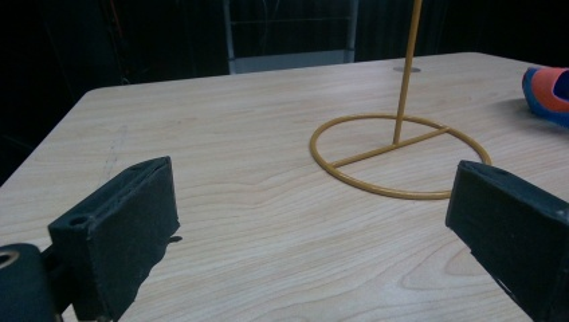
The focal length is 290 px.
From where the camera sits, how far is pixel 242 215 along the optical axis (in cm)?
20.3

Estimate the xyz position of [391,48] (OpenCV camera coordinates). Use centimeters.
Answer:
(85.7, -90.6, 233.5)

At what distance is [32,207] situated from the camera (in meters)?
0.215

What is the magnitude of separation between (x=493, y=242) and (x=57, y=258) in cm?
10.1

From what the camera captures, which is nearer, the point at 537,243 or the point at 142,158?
the point at 537,243

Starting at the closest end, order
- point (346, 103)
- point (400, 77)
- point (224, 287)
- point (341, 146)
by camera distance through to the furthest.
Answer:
point (224, 287), point (341, 146), point (346, 103), point (400, 77)

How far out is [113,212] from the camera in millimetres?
62

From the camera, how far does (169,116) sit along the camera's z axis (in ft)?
1.208

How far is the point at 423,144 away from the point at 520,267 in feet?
0.779

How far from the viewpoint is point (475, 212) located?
0.268ft

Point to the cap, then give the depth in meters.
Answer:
(546,94), 0.305 meters

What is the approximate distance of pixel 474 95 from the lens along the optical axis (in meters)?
0.409

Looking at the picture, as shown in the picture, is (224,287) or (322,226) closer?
(224,287)

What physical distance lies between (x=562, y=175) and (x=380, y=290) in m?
0.205

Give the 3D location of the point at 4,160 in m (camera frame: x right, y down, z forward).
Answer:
(-1.091, -0.004, 1.129)

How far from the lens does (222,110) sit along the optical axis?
0.380 meters

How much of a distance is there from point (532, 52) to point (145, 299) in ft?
5.394

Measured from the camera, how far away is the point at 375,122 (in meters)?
0.334
